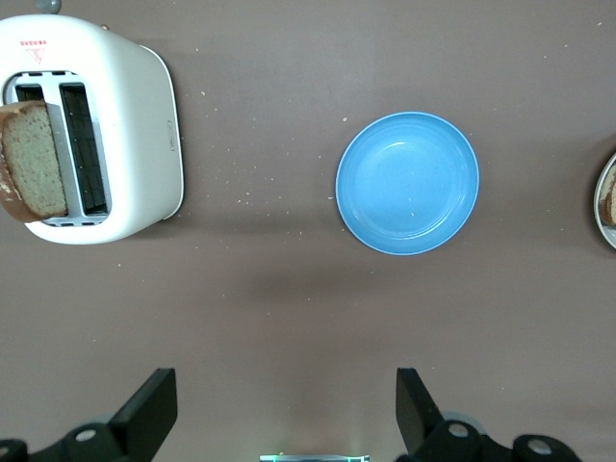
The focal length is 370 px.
Question: I need to know which is nearer the camera, the surface at 281,436 or the surface at 260,231.
Answer: the surface at 260,231

Question: Depth check: which is nearer the camera, the surface at 558,245 or the surface at 64,213?
Answer: the surface at 64,213

Question: Distance, the surface at 64,213 to the surface at 432,91?
Answer: 470 mm

Question: Where along the depth axis is the surface at 16,295, counting from the camera?
Answer: 583 mm

Question: What's the distance from my viewpoint to the surface at 432,91?
Answer: 505 mm

Question: If you measured straight from the surface at 281,436 to the surface at 16,295 with a ruler, what would you get?
Answer: 490 mm

Question: Tell me the distance from the camera to the surface at 455,376.
Answer: 619 mm

Question: how far between the surface at 260,231 and the surface at 455,376
Answer: 403 mm

